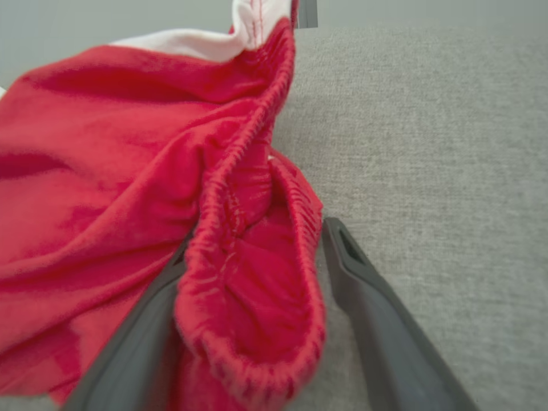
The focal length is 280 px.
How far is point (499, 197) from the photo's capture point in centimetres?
9.6

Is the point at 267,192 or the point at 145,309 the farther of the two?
the point at 267,192

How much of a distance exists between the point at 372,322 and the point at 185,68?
0.336 feet

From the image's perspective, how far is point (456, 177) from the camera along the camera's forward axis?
0.104m

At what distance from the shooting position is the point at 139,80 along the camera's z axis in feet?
0.342

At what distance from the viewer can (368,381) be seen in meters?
0.069

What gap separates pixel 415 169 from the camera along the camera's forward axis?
10.9 centimetres

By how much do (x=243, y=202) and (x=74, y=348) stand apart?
0.069m

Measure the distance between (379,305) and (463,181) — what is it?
6.1cm

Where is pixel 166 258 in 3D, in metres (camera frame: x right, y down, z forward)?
(-0.035, 0.018, 0.091)

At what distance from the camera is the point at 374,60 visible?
16.4 centimetres

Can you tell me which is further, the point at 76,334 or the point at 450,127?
the point at 450,127

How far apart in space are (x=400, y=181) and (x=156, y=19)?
0.630 m

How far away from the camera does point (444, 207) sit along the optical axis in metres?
0.097

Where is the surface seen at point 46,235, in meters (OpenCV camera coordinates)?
(-0.074, 0.010, 0.086)

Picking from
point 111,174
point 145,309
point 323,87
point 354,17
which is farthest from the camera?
point 354,17

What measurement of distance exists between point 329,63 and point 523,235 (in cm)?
13.2

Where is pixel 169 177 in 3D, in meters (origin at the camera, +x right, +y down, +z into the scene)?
(-0.033, -0.009, 0.088)

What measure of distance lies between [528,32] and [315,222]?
7.14 inches

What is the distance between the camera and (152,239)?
0.291ft

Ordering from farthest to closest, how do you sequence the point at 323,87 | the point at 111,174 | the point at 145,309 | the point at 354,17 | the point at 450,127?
the point at 354,17 → the point at 323,87 → the point at 450,127 → the point at 111,174 → the point at 145,309

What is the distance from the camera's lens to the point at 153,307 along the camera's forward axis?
0.228 ft

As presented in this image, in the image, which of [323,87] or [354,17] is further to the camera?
[354,17]
